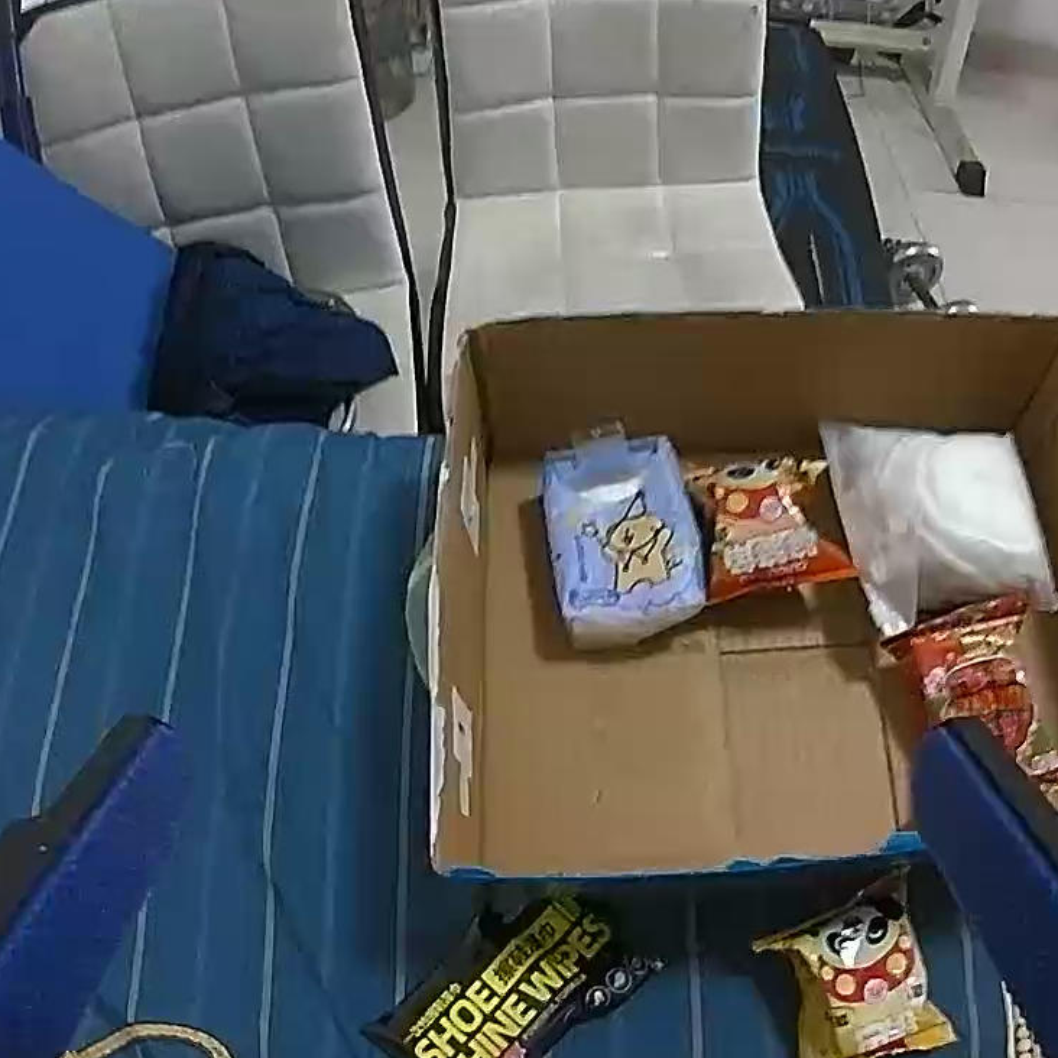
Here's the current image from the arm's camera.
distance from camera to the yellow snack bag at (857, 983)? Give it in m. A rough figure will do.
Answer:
Approximately 0.32 metres.
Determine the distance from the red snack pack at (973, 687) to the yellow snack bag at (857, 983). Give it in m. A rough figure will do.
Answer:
About 0.15 metres.
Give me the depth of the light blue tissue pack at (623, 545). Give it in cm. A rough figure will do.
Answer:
Close to 44 centimetres.
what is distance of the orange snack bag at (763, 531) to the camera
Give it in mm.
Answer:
Close to 428 millimetres.
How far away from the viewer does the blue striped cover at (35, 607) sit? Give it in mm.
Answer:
Somewhere near 452 millimetres.
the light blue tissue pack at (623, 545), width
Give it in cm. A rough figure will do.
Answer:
The light blue tissue pack at (623, 545): about 8 centimetres.
